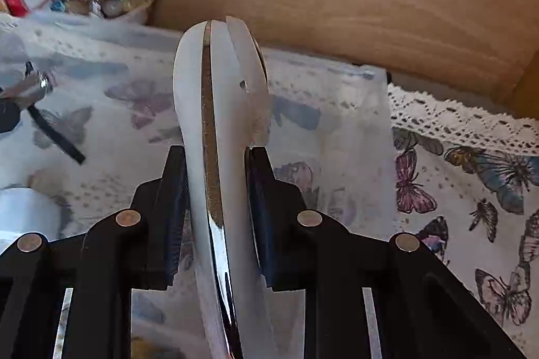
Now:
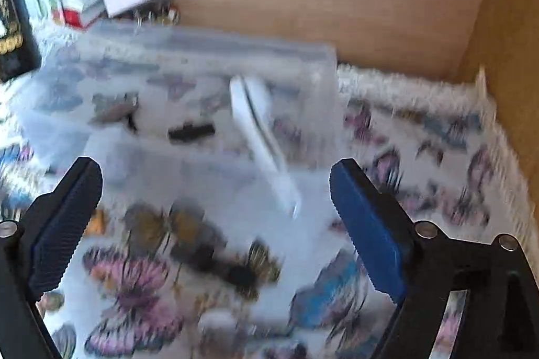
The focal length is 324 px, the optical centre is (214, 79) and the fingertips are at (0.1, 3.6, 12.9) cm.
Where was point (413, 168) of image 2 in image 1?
[462, 244]
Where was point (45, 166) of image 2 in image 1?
out of view
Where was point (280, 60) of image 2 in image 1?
[295, 71]
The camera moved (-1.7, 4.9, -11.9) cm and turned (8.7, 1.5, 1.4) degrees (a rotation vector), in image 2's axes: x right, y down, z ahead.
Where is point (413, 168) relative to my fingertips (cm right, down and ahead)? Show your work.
Same point in image 1: (462, 244)
Lens distortion: too large to triangulate
Depth by eye: about 25.4 cm
Right of the camera: about 18.7 cm
Down from the camera: about 8.3 cm
From the fingertips = (right, down, depth) - fingertips = (18.7, 8.3, 25.4) - (0.1, 3.6, 12.9) = (18.6, 4.7, 12.5) cm
If I closed now, would that point be between the fingertips? no
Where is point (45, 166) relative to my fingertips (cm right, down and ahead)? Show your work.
Same point in image 1: out of view, so can't triangulate
Depth by eye: about 25.8 cm
Right of the camera: about -15.4 cm
Down from the camera: about 8.0 cm
From the fingertips = (right, down, depth) - fingertips = (-15.4, 8.0, 25.8) - (0.1, 3.6, 12.9) = (-15.5, 4.4, 12.9) cm
If I closed now, would that point be between the fingertips? no
